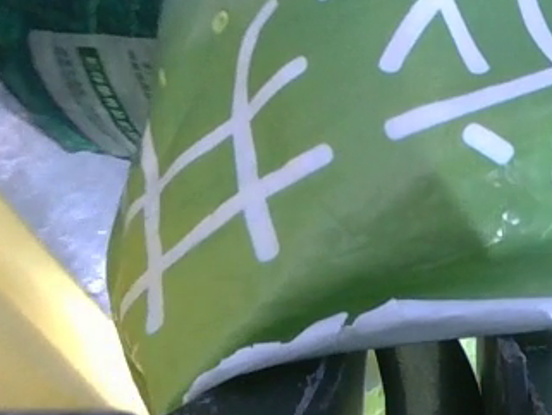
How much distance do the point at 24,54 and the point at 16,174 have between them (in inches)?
1.79

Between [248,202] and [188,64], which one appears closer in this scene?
[248,202]

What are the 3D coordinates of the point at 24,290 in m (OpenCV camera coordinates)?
(-0.046, 0.015, 0.154)

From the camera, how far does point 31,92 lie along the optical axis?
0.227m

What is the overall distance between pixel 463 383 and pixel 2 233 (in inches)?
3.60

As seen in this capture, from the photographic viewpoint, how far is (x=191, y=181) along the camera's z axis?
0.369ft

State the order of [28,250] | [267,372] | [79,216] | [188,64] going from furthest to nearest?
[79,216] → [28,250] → [188,64] → [267,372]

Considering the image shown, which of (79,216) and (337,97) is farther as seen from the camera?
(79,216)

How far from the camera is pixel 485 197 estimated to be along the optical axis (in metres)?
0.090

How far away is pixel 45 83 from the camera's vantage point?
219 mm

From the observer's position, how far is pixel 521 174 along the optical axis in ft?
0.299

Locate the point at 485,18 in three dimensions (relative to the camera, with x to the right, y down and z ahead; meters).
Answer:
(0.029, -0.027, 0.101)

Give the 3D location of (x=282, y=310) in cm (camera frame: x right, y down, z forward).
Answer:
(0.1, 1.3, 9.5)

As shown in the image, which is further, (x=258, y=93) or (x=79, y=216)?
(x=79, y=216)

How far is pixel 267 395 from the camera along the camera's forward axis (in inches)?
3.32

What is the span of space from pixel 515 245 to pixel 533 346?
14mm

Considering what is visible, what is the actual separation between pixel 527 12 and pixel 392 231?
0.039 m

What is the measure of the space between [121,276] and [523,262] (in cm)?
6.2

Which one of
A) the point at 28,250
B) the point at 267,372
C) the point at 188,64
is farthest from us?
the point at 28,250

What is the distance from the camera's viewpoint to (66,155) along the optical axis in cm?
25.8

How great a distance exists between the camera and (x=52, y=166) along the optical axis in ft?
0.841

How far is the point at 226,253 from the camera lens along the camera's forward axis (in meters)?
0.103

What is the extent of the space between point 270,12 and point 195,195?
29mm
